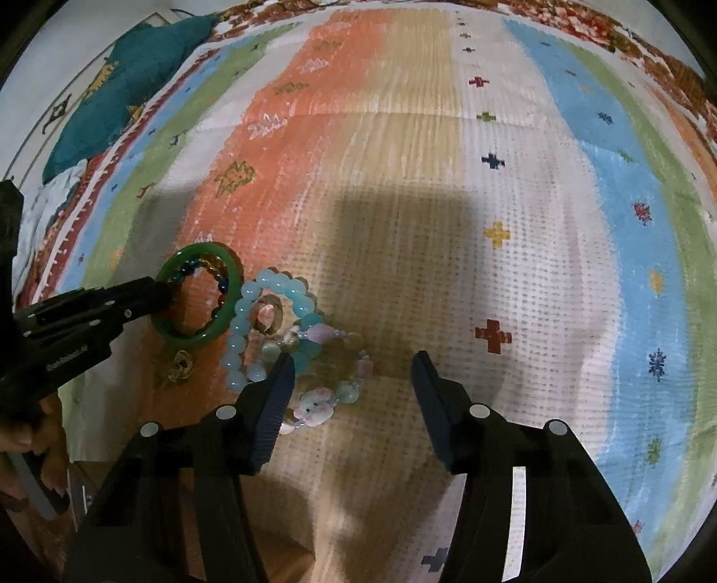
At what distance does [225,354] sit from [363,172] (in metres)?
0.14

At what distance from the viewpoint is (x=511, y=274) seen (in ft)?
0.42

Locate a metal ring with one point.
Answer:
[267, 316]

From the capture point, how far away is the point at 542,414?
3.98 inches

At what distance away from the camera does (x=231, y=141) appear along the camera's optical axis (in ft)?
0.70

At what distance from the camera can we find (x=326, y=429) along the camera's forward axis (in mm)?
123

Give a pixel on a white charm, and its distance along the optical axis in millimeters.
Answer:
(314,406), 127 millimeters

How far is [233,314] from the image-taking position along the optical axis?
152 millimetres

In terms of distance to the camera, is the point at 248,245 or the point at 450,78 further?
the point at 450,78

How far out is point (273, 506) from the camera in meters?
0.11

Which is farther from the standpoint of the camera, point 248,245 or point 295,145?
point 295,145

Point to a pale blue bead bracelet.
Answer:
(242, 323)

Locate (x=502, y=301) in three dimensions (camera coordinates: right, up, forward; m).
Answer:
(0.074, -0.004, 0.127)

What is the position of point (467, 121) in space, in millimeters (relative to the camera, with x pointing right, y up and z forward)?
(84, 132, 170)

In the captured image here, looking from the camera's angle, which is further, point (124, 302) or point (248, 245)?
point (248, 245)

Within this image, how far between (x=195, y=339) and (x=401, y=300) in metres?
0.12

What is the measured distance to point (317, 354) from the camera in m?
0.14

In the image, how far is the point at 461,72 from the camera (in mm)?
197

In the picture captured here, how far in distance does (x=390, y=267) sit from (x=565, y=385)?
0.369 feet

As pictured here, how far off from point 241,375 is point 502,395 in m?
0.14
